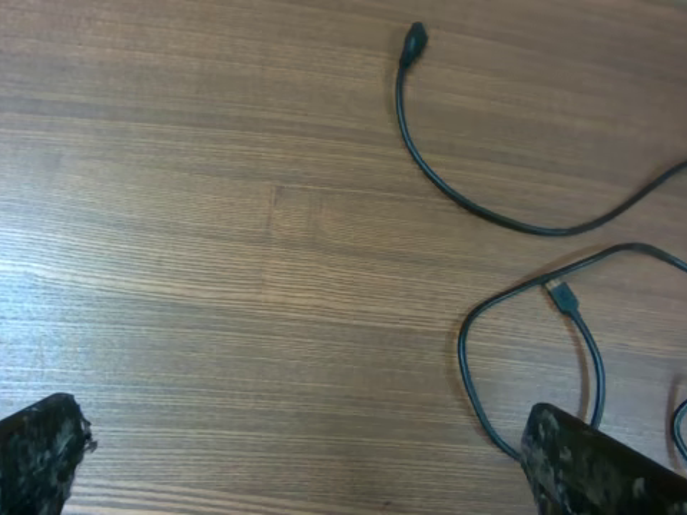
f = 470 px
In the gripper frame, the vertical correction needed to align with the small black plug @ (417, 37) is 0.07 m up.
